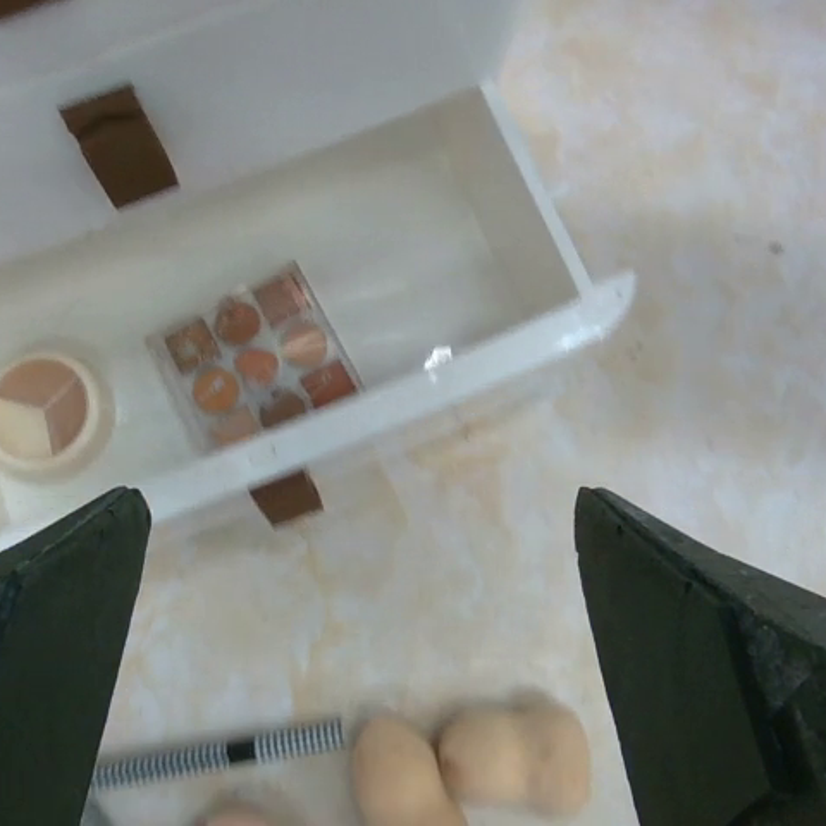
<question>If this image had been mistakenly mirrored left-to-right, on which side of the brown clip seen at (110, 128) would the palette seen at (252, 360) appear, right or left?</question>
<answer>Left</answer>
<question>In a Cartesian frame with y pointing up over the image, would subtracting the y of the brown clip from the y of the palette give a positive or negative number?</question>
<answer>Negative</answer>
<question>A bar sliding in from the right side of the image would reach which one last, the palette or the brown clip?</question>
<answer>The brown clip</answer>
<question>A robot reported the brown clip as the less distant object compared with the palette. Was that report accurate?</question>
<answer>Yes</answer>
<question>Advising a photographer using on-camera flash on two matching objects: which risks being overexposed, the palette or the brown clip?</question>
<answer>The brown clip</answer>
